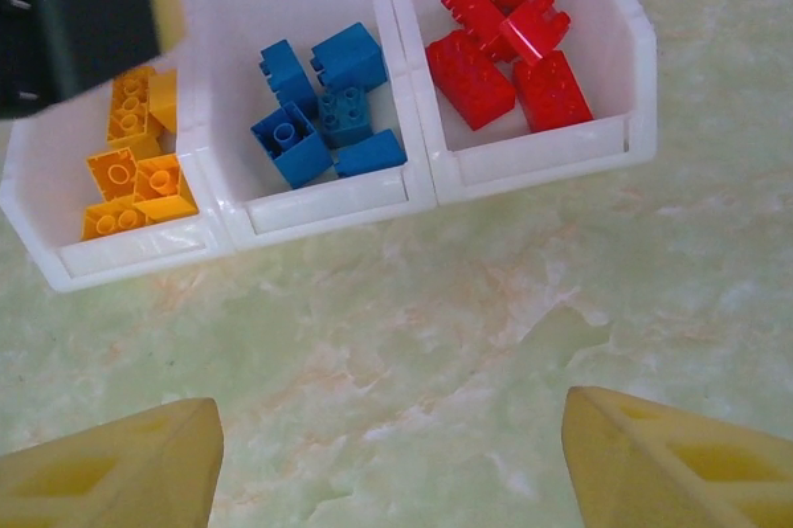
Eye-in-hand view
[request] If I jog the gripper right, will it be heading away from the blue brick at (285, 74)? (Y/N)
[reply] Y
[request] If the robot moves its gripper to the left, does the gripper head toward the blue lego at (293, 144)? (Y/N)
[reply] Y
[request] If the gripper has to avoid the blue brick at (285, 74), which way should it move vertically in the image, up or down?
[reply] down
